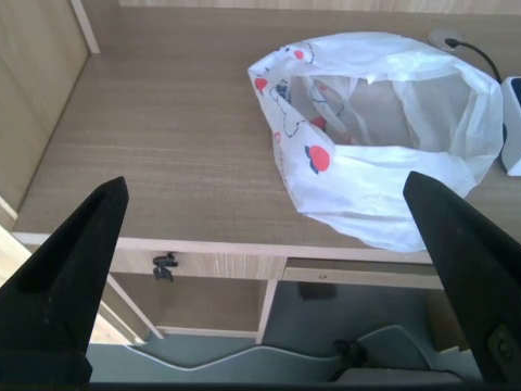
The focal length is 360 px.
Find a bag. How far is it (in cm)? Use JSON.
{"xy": [381, 109], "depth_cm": 50.5}
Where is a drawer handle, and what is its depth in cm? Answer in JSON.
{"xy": [164, 262], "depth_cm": 43.3}
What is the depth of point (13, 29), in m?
0.397
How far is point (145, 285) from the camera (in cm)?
81.2
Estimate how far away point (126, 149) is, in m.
0.468
